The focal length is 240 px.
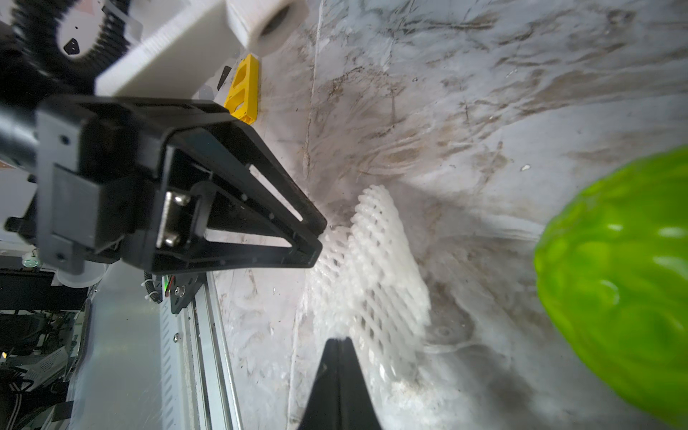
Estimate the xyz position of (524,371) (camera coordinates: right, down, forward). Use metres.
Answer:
(0.081, 0.065, 0.106)

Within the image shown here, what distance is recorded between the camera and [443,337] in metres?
0.128

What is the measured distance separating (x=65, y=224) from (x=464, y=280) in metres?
0.168

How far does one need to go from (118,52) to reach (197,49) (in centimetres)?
2.6

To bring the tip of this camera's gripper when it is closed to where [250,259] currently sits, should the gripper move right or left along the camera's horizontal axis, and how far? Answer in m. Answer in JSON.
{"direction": "left", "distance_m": 0.046}

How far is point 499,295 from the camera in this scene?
11.8 cm

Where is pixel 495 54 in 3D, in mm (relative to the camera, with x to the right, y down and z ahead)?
(100, -94, 153)

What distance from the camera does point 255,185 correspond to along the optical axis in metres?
0.108

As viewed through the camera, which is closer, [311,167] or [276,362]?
[276,362]

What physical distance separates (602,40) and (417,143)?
0.098 meters

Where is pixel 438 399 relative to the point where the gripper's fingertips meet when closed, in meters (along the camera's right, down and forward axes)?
(0.049, 0.037, 0.027)

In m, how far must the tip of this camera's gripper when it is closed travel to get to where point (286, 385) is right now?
0.118

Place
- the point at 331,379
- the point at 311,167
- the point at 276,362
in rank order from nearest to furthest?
the point at 331,379 < the point at 276,362 < the point at 311,167

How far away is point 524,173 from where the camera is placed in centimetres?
12.6

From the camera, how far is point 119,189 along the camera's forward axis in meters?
0.085

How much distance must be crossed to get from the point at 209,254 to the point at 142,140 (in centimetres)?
5.2

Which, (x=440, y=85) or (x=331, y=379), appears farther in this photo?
(x=440, y=85)

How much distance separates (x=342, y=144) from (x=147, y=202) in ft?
0.504

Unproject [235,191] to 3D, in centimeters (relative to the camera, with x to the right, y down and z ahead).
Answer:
(-4.8, -1.0, 11.2)

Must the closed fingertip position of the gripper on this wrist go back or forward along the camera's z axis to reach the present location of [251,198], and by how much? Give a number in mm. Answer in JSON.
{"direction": "forward", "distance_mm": 23}

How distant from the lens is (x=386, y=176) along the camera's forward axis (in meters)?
0.178

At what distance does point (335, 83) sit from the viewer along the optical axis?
0.814 ft

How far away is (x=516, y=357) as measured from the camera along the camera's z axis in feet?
0.356

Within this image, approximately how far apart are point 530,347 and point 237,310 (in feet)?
0.770

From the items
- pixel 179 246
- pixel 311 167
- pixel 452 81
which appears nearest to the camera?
pixel 179 246

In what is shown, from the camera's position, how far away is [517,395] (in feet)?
0.344

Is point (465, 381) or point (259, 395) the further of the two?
point (259, 395)
